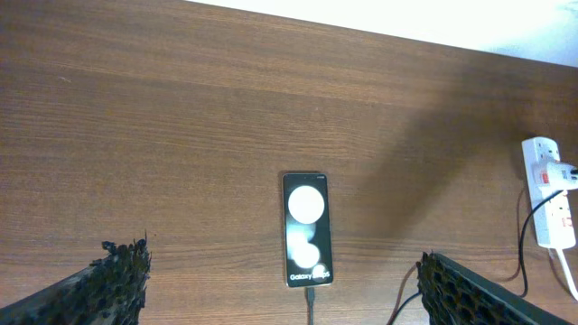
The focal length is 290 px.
Prompt: Tell me the actual length of the phone @ column 305, row 202.
[A] 3.2 inches [B] 6.5 inches
Response: [B]

Prompt: Depth-wise, the phone @ column 305, row 202 or the socket @ column 553, row 221: which comes first?
[A] the socket [B] the phone
Response: [B]

Prompt: I'd like to know the width of the phone @ column 305, row 202.
[A] 4.0 inches [B] 5.7 inches [C] 1.9 inches [D] 2.8 inches
Response: [D]

